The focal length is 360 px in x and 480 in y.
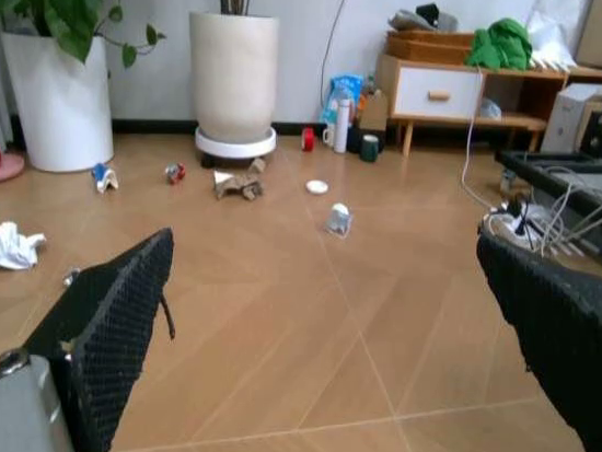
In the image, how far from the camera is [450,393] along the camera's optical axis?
2.535ft

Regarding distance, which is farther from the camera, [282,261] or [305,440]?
[282,261]

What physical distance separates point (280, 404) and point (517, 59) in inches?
79.81

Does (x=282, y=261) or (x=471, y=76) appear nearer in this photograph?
(x=282, y=261)

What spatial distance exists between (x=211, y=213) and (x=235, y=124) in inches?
15.50

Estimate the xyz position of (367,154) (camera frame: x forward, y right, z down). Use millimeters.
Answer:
(1889, 349, -284)

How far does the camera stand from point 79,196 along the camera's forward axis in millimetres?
1331

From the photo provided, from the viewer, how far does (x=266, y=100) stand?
159.5 cm

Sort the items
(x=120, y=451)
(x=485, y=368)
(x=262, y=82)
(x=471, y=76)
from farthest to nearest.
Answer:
(x=471, y=76) → (x=262, y=82) → (x=485, y=368) → (x=120, y=451)

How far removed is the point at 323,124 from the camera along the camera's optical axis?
7.181 ft

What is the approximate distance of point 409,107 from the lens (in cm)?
192.9

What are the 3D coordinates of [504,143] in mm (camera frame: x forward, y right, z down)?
(2336, 1323, -402)

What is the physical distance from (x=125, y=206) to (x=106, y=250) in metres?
0.263

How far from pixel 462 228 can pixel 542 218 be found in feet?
1.097

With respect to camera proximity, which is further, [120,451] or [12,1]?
[12,1]

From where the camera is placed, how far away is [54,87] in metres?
1.361

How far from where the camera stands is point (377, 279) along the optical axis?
1.082m

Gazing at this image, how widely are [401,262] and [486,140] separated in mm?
1633

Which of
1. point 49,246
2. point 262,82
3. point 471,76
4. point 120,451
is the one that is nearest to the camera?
point 120,451

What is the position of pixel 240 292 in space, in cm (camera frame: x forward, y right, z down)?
(97.1, -17.0, 13.9)

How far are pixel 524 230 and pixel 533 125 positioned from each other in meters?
1.000

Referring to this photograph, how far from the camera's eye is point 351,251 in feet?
3.925

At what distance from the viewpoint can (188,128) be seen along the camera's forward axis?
203.3 cm
